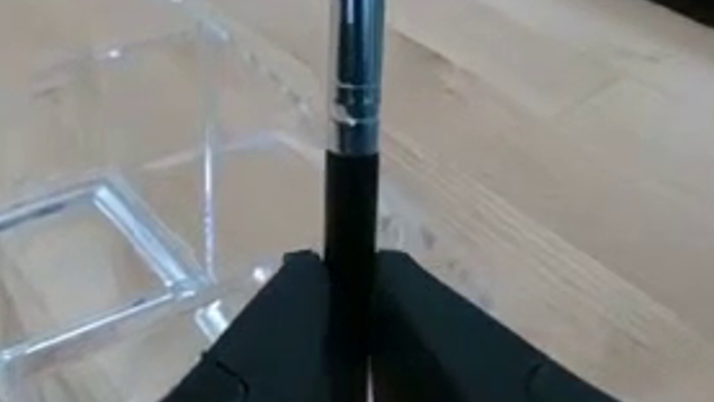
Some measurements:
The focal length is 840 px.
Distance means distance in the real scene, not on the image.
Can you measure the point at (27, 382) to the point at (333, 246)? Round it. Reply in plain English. The segment joining the point at (27, 382) and the point at (333, 246) has a length of 5 inches.
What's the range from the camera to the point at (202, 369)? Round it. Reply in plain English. The camera is separated from the point at (202, 369) by 3 inches.
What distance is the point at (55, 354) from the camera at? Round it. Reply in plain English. The camera sees the point at (55, 354) at a depth of 8 inches.
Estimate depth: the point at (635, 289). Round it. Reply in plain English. From the lens, the point at (635, 289) is about 10 inches away.
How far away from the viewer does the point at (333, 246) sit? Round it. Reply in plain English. The camera is separated from the point at (333, 246) by 4 inches.
